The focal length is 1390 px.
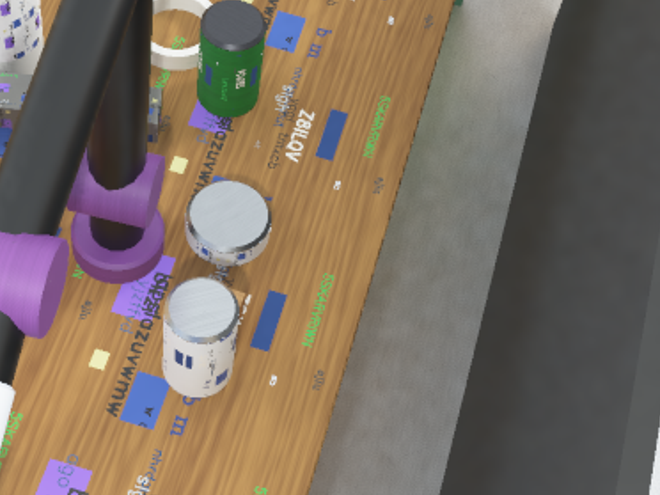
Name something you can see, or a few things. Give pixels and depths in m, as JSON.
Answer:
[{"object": "can", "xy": [227, 222], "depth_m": 1.369}]

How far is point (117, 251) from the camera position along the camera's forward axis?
1.339 m

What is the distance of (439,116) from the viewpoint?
2.407 metres

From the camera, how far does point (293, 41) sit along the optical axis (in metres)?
1.538

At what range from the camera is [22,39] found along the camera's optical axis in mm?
1415

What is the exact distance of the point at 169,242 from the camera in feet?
4.564

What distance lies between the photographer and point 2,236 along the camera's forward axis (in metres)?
0.920

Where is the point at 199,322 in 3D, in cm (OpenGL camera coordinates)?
(-11.4, -6.5, -121.3)

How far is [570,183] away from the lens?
60.90 inches

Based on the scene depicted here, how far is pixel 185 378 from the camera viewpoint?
1.273 meters
